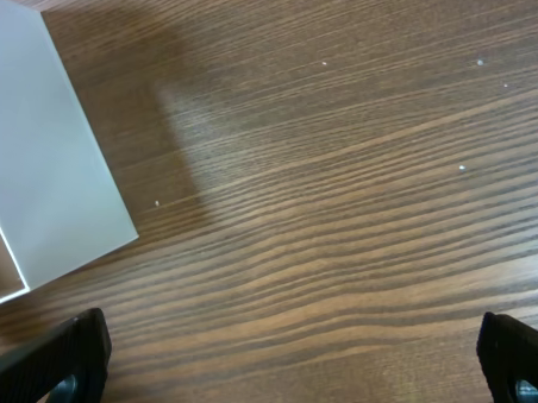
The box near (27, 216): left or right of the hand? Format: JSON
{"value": "left"}

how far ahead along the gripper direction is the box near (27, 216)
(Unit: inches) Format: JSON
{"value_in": 4}

